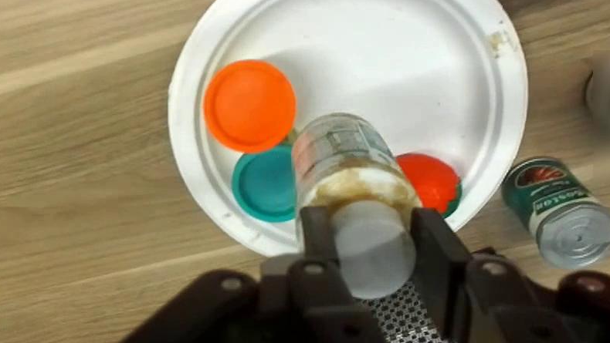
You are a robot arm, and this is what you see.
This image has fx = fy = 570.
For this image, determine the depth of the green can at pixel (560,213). About 33.8 cm
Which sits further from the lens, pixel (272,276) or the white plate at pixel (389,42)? The white plate at pixel (389,42)
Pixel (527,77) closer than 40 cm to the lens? Yes
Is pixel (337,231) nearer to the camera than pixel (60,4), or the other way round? Pixel (337,231)
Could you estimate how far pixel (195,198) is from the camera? About 37.5 cm
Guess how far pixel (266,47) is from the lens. About 34.7 cm
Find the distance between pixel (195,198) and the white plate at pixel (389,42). About 16.0 cm
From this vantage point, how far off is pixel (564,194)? About 34.7 cm
